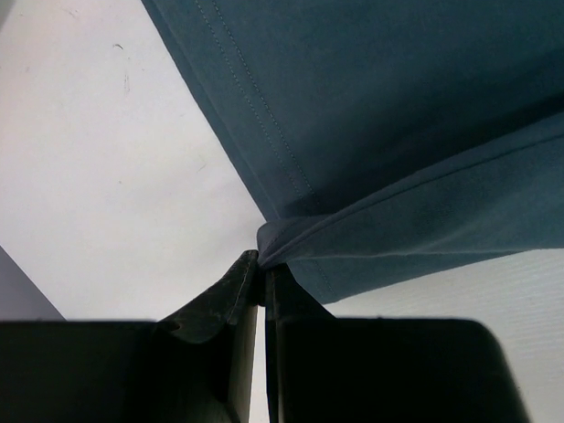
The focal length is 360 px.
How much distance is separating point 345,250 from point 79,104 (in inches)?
6.25

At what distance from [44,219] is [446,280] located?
0.252 metres

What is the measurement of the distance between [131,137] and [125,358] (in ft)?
0.567

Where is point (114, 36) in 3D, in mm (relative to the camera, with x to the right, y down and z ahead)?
(-79, -82, 167)

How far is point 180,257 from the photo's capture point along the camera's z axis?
21.8 centimetres

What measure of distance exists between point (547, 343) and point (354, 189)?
0.402ft

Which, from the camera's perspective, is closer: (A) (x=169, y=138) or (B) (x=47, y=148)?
(A) (x=169, y=138)

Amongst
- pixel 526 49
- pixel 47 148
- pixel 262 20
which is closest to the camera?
pixel 526 49

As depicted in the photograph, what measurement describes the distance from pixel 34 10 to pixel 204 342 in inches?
7.70

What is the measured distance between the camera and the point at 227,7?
0.146 m

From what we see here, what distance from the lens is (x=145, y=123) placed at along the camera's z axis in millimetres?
183

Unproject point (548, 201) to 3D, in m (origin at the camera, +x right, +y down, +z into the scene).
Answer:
(0.098, -0.004, 0.132)

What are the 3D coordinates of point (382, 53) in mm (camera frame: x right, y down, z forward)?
(38, -60, 136)

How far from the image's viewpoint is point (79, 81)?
183 mm

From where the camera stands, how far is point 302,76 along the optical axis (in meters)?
0.149

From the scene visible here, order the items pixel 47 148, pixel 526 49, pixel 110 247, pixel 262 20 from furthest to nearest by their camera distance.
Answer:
pixel 110 247 > pixel 47 148 > pixel 262 20 > pixel 526 49

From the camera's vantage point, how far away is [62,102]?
191mm

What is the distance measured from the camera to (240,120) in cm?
16.5

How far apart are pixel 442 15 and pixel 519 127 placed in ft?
0.165

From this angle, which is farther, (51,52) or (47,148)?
(47,148)

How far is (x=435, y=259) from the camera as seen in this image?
0.166 m

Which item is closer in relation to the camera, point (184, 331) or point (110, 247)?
point (184, 331)

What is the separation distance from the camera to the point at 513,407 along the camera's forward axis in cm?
3.0
